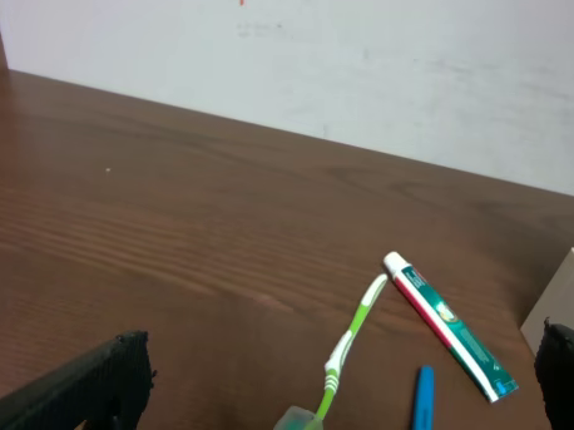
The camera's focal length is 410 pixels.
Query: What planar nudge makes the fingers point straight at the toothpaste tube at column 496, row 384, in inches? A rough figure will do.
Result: For a straight-on approach to the toothpaste tube, shift the end effector 5 inches right and 7 inches down.
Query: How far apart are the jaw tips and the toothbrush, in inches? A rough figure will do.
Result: The separation between the fingertips and the toothbrush measures 8 inches.
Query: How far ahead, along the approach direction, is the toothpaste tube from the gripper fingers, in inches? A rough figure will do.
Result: For the fingertips to be even with the toothpaste tube, the arm must advance 5 inches.
